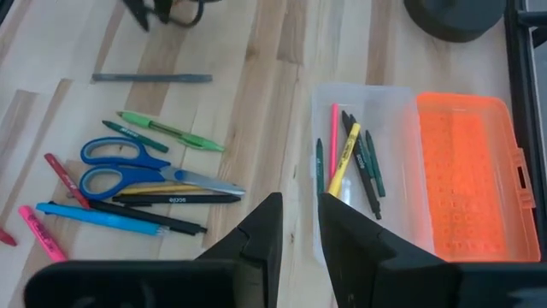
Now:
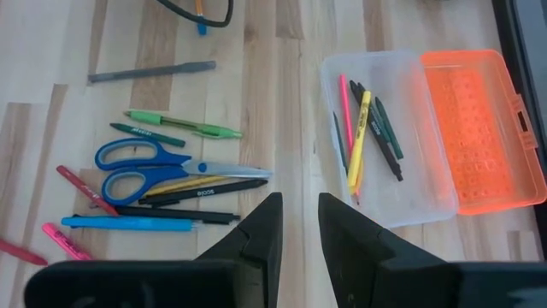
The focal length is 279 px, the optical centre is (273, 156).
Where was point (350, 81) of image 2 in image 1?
[342, 112]
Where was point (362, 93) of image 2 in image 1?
[352, 125]
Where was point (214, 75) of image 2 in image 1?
[208, 88]
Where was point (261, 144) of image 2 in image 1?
[241, 161]
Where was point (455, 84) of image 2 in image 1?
[454, 128]
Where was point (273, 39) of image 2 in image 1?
[272, 61]
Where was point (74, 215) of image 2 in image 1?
[50, 202]
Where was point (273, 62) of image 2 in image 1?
[268, 83]
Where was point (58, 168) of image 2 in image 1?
[46, 156]
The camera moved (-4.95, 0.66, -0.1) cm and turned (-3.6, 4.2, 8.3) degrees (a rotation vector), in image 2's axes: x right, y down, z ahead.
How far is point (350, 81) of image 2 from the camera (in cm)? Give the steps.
Match in image 1: (342, 112)
Lens distortion: small
Without the rotation = (342, 112) rotated by (3.6, -4.2, -8.3) degrees = (313, 87)
Parallax in x = 313 - 350 = -37 px
Pixels from centre = 313 - 273 = 40 px
Depth = (focal length × move right - pixels from centre × move ahead) / parallax = (279 × (-4.95) - 40 × (-0.1)) / (-37) = (-1381.05 - (-4)) / (-37) = -1377.05 / (-37) = 37.2 cm
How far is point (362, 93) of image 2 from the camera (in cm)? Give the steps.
Match in image 1: (352, 125)
Lens distortion: small
Without the rotation = (352, 125) rotated by (3.6, -4.2, -8.3) degrees = (325, 98)
Parallax in x = 325 - 362 = -37 px
Pixels from centre = 325 - 273 = 52 px
Depth = (focal length × move right - pixels from centre × move ahead) / parallax = (279 × (-4.95) - 52 × (-0.1)) / (-37) = (-1381.05 - (-5.2)) / (-37) = -1375.85 / (-37) = 37.2 cm
